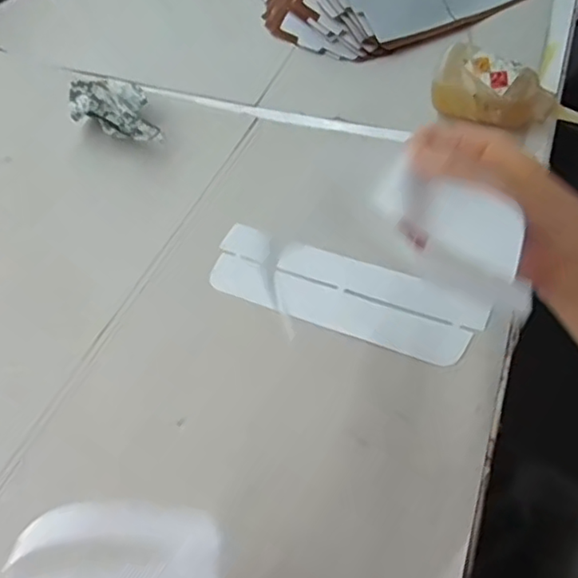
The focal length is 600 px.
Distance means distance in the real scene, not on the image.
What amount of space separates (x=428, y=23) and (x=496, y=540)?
56.6 cm

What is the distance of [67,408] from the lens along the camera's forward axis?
0.446 metres

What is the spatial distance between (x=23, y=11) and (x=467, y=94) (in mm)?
570

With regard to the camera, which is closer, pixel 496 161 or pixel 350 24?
pixel 496 161

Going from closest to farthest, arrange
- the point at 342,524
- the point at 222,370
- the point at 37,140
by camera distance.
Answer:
1. the point at 342,524
2. the point at 222,370
3. the point at 37,140

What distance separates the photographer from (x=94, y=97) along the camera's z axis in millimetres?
623

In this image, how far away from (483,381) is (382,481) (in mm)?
99

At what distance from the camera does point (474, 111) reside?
56.4 centimetres

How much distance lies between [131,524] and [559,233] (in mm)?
254

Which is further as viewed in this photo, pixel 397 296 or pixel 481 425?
pixel 397 296

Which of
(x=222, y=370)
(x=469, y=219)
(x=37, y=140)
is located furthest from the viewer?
(x=37, y=140)

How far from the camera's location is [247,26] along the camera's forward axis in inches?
29.87

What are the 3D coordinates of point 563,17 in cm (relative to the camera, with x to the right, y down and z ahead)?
(33.7, -33.4, 69.5)

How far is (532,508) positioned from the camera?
1.747 feet

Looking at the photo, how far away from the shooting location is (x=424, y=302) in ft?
1.519

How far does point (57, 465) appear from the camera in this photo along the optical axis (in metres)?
0.410

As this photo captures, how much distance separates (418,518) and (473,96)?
1.262 ft

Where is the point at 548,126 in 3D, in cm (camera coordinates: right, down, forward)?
(25.3, -15.8, 55.6)

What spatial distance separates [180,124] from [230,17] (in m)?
0.240

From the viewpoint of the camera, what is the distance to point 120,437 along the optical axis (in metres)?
0.429

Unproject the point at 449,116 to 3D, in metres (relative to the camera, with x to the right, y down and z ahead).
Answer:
(0.164, -0.175, 0.590)

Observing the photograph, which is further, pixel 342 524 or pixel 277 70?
pixel 277 70

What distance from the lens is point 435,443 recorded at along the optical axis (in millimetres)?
401
